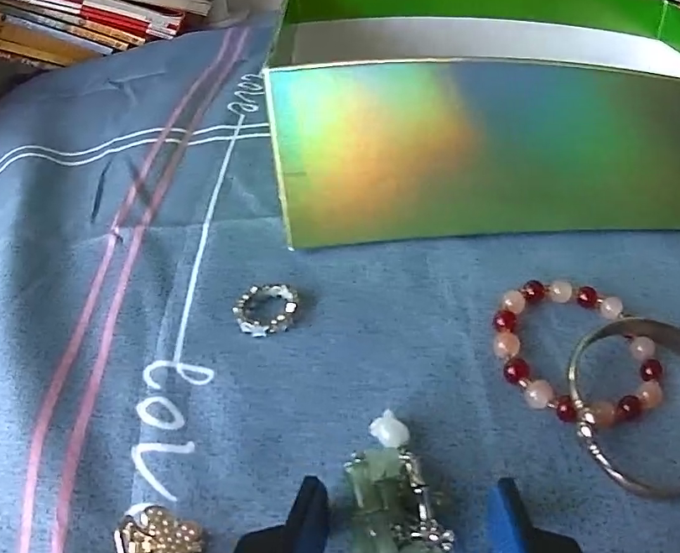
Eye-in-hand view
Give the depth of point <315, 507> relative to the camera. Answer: 4.2 inches, roughly.
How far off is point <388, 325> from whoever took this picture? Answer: Close to 6.6 inches.
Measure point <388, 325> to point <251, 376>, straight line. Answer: Estimated: 1.9 inches.
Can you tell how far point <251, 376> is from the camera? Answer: Roughly 6.2 inches.
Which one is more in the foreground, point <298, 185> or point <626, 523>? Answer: Pretty sure it's point <626, 523>.
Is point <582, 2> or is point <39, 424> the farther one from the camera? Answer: point <582, 2>
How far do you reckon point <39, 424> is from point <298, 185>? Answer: Around 4.7 inches.
